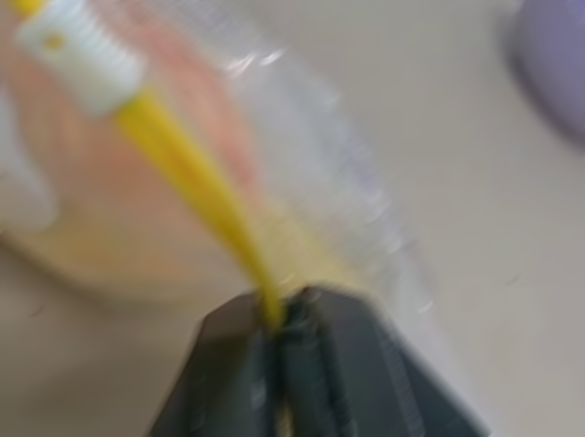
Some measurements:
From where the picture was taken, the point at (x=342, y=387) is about 7.1 cm away.
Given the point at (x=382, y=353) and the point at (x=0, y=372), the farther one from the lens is the point at (x=0, y=372).
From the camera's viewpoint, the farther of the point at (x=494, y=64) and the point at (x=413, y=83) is the point at (x=494, y=64).
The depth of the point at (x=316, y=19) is 28.8 cm.
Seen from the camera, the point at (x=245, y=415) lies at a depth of 6.9 cm.
